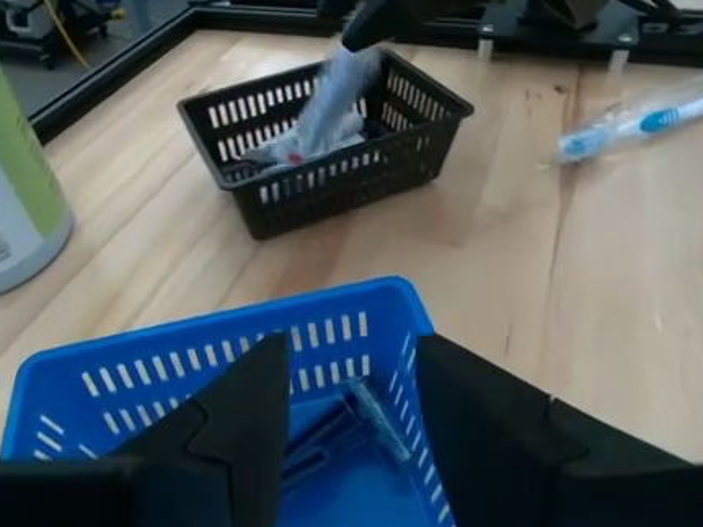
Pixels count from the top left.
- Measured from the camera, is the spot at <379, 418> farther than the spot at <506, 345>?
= Nope.
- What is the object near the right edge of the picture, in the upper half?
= A wrapped blue and white toothbrush
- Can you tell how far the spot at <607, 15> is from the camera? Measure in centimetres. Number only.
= 47.5
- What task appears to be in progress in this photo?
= Sorting small items into baskets
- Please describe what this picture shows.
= Dark gripper fingers extend over a blue plastic basket on a wooden table, while a blurred wrapped item is held over a black basket behind it and another wrapped item lies to the right.
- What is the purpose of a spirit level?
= A spirit level is used to check whether a surface is perfectly horizontal or vertical.
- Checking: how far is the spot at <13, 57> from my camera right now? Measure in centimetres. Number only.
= 265.0
